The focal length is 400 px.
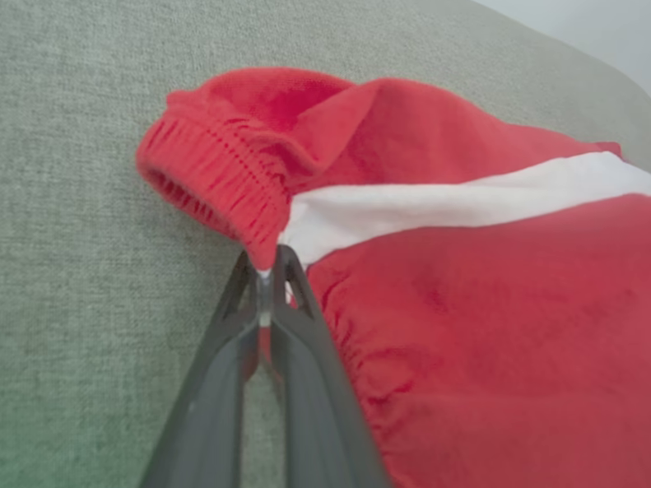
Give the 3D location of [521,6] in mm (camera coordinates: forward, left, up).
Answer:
(596, -271, 331)

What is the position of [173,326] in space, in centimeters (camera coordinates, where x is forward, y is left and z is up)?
(10.4, 4.1, -2.2)

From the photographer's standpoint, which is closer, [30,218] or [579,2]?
[30,218]

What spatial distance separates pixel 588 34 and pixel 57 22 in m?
0.79

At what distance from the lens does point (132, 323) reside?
0.321ft

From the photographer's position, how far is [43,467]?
0.08 m

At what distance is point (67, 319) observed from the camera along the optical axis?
9.0cm

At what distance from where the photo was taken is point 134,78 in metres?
0.13

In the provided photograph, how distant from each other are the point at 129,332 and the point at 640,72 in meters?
0.98

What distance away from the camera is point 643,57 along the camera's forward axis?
758mm

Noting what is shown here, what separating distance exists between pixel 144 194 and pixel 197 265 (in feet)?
0.09

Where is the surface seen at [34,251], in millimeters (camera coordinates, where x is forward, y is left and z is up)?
(91, 73, -2)

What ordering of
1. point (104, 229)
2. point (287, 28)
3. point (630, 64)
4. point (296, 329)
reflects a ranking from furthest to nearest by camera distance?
point (630, 64) → point (287, 28) → point (104, 229) → point (296, 329)

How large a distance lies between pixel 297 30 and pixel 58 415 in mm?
191

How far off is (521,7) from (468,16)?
0.33 meters

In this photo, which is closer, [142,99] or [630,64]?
[142,99]

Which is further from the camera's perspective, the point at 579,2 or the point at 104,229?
the point at 579,2

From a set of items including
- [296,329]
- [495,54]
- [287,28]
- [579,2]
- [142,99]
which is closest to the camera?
[296,329]

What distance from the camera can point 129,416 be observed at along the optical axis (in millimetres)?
90

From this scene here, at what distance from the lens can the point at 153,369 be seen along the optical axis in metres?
0.10

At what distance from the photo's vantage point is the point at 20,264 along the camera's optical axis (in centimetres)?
8.8

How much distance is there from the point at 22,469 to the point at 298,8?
22.3cm

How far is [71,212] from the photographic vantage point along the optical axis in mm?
99
